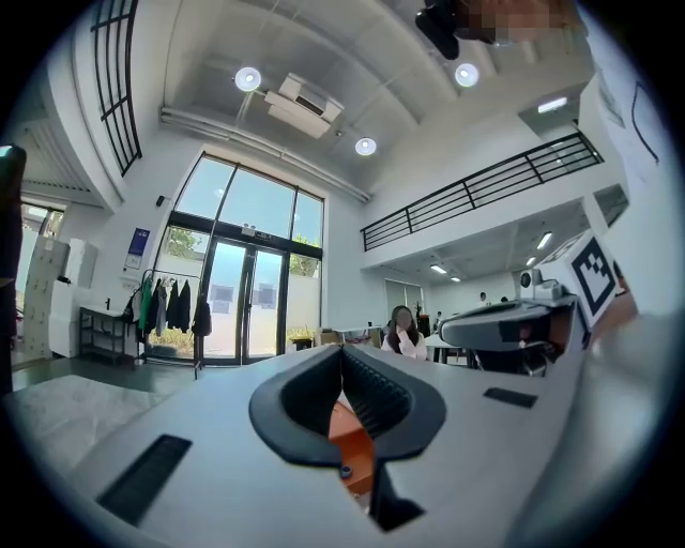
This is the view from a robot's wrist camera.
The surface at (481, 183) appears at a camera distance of 2.46 metres.
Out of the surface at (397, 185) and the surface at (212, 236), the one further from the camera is the surface at (397, 185).
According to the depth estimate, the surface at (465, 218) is 2.65 metres from the camera.
